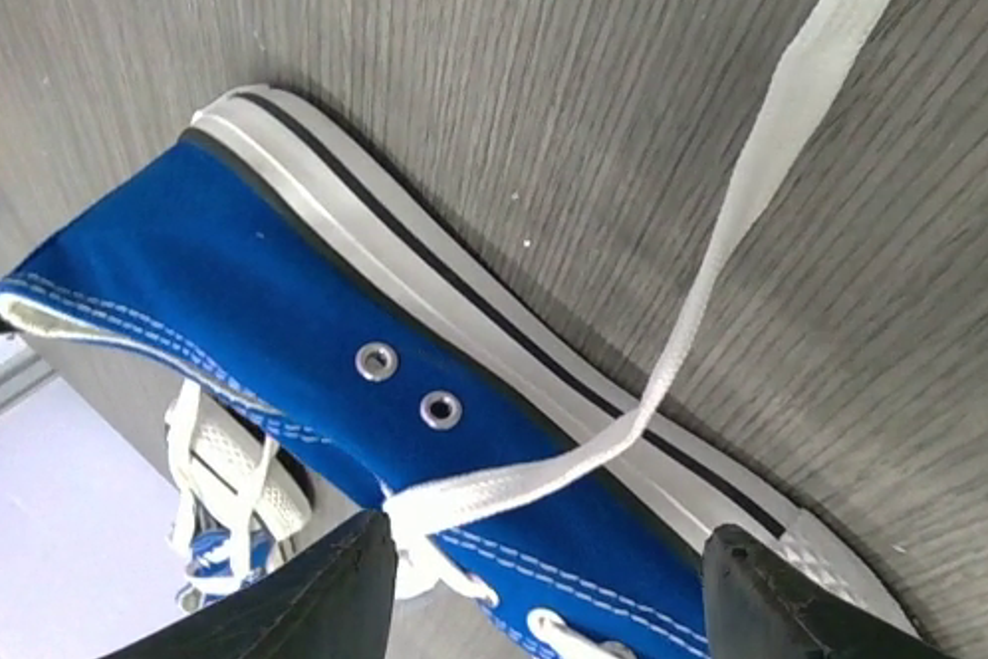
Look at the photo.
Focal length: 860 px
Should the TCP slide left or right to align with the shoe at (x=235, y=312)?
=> left
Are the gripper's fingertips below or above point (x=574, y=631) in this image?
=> above
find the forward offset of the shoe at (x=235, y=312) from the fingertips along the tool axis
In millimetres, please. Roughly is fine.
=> ~55 millimetres
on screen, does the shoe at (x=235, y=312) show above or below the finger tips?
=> above
